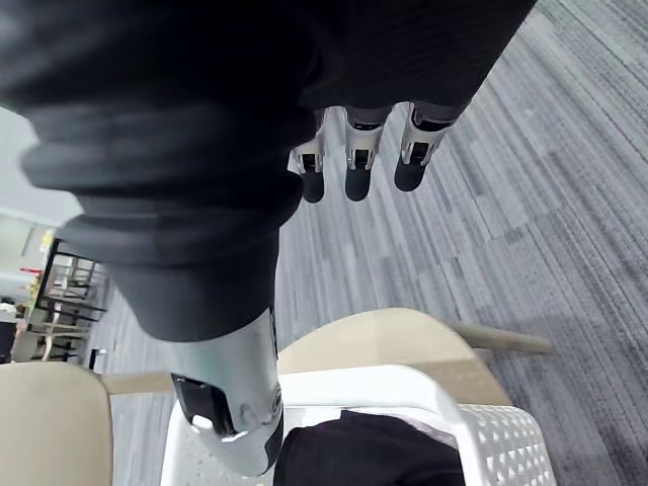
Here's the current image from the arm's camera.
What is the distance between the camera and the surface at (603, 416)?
Roughly 44.1 cm from the viewpoint.
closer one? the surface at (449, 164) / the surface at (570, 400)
I'd say the surface at (570, 400).
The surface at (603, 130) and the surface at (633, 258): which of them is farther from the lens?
The surface at (603, 130) is further away.
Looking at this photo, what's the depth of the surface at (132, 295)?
6.0 cm, roughly.
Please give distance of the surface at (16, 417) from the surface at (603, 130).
Best guess: 94.3 cm.
